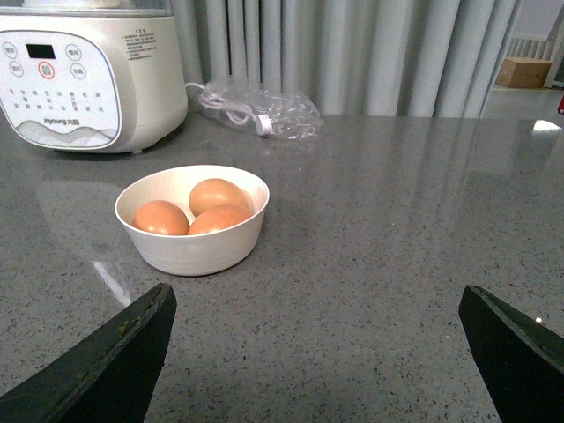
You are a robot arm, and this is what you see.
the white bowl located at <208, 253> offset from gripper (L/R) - left 6.0 cm
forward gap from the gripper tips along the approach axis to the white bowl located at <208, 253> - 12.1 cm
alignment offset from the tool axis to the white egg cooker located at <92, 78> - left 22.1 cm and up 0.8 cm
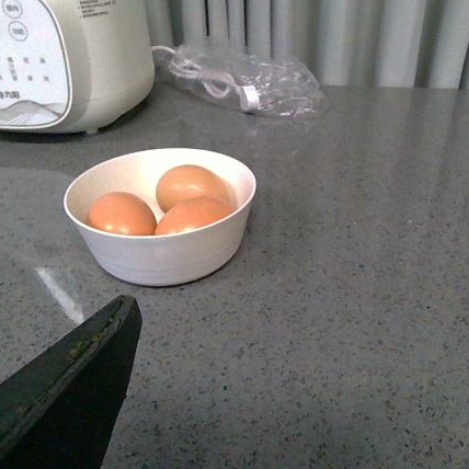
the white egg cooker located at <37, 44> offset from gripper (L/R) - left 22.1 cm
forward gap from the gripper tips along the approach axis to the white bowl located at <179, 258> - 12.1 cm
